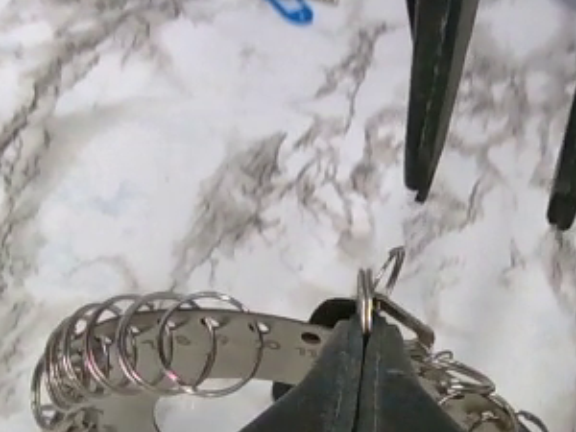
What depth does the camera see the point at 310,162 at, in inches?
Around 16.4 inches.
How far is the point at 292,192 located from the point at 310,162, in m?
Around 0.026 metres.
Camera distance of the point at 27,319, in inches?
Around 12.7 inches.
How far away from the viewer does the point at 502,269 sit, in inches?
Around 15.7 inches.
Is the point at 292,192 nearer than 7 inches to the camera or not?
Nope.
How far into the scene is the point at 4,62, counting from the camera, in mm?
Around 412 millimetres.
